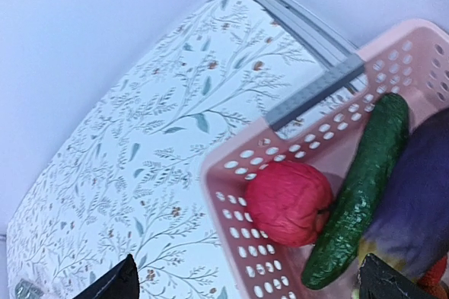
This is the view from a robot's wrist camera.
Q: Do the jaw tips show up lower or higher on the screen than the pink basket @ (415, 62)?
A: lower
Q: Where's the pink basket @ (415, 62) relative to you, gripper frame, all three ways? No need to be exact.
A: 14 centimeters right; 7 centimeters up; 12 centimeters forward
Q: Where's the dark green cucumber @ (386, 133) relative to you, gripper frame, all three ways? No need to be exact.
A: 10 centimeters right; 2 centimeters up; 10 centimeters forward
